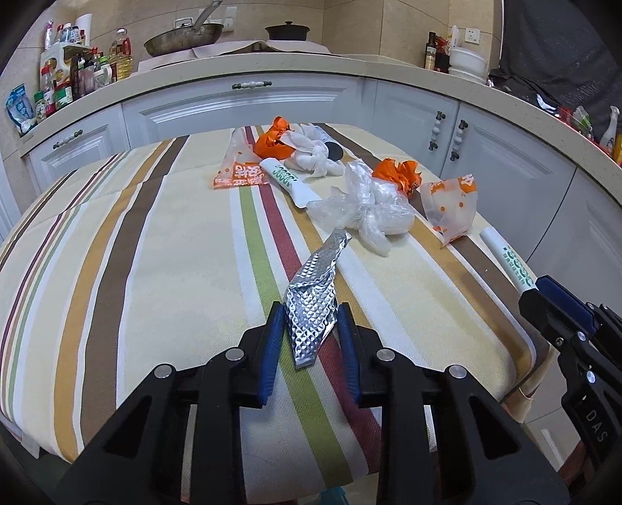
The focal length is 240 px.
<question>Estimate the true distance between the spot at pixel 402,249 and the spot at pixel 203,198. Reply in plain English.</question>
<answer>Just about 18.5 cm.</answer>
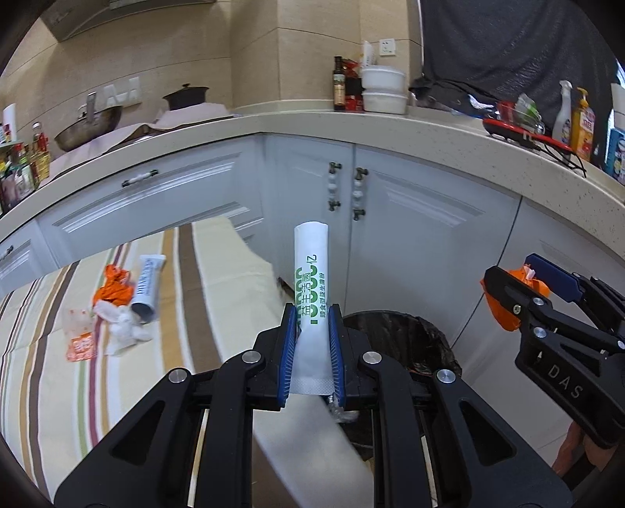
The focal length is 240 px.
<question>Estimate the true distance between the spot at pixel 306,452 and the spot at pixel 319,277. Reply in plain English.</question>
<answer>Just about 12.8 cm.</answer>
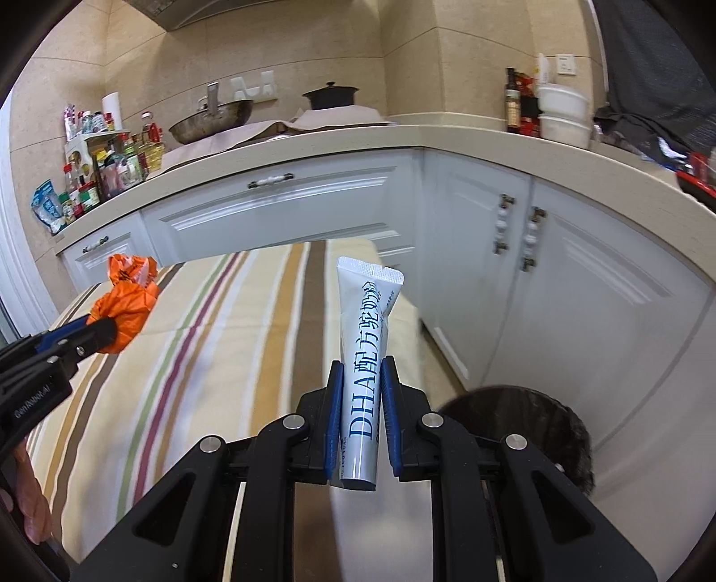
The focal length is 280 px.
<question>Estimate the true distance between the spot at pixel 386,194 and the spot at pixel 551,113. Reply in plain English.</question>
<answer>Just about 59.7 cm.</answer>
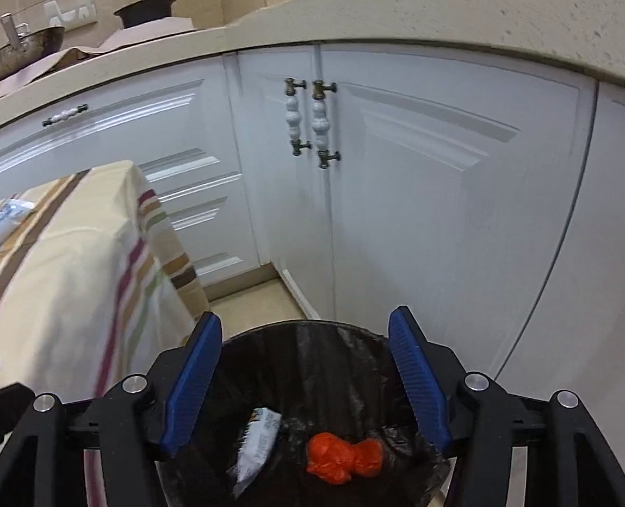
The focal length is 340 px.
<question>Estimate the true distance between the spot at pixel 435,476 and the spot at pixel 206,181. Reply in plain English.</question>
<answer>Just about 78.2 cm.</answer>
